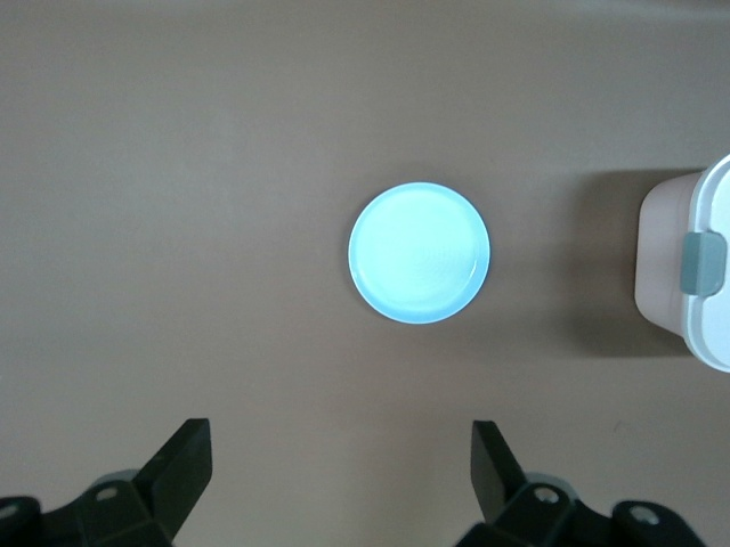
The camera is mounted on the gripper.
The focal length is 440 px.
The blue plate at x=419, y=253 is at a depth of 59.8 centimetres.
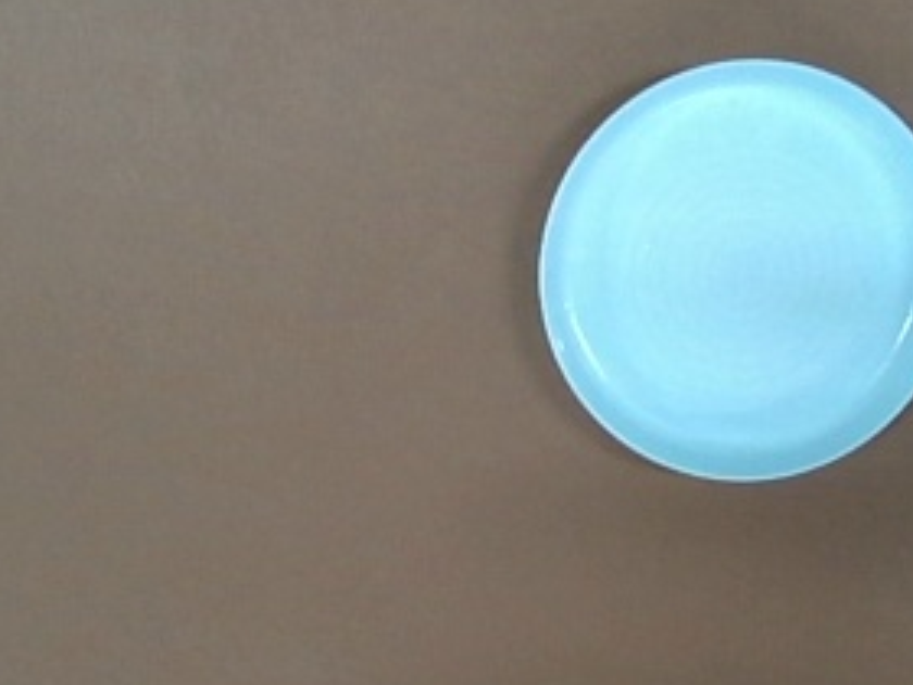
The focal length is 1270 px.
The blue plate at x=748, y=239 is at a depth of 57.1 centimetres.
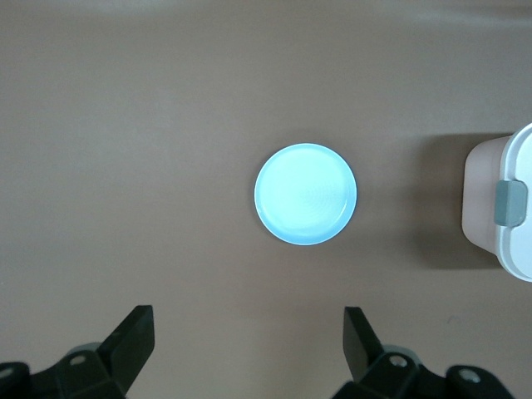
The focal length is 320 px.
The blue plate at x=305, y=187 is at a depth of 60.2 centimetres.
